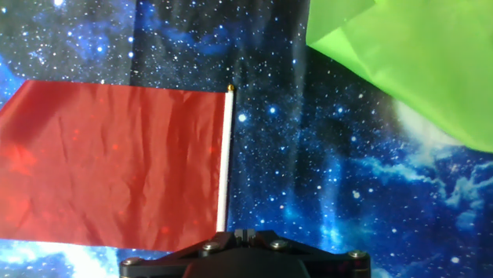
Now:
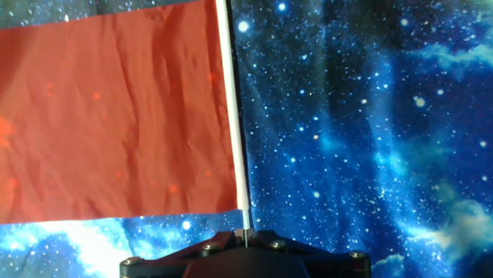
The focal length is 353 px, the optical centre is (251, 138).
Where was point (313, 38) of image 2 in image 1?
[290, 136]
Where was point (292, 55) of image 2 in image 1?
[274, 145]
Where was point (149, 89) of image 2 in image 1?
[160, 150]
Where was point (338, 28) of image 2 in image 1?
[309, 134]
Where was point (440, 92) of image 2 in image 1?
[370, 190]
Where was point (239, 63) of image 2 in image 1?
[234, 143]
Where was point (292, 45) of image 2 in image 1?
[275, 138]
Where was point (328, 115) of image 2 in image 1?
[293, 193]
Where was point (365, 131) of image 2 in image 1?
[317, 208]
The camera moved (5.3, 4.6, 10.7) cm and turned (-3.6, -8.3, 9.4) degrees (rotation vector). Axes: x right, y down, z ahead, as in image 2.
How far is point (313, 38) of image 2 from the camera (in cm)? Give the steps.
Same point in image 1: (290, 136)
Lens distortion: small
Corrected for the turn = (290, 136) rotated by (3.6, 8.3, -9.4) degrees = (340, 103)
Parallax in y = 103 - 38 = 65 px
Pixels from centre = 103 - 138 = -35 px
Depth = (focal length * move down - pixels from centre * move ahead) / parallax = (353 * 4.6 - (-35) * 10.7) / 65 = (1623.8 - (-374.5)) / 65 = 1998.3 / 65 = 30.7 cm
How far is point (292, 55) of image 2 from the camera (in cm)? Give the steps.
Same point in image 1: (274, 145)
Lens distortion: small
Corrected for the turn = (274, 145) rotated by (3.6, 8.3, -9.4) degrees = (325, 115)
Parallax in y = 115 - 55 = 60 px
Pixels from centre = 115 - 138 = -23 px
Depth = (focal length * move down - pixels from centre * move ahead) / parallax = (353 * 4.6 - (-23) * 10.7) / 60 = (1623.8 - (-246.1)) / 60 = 1869.9 / 60 = 31.2 cm
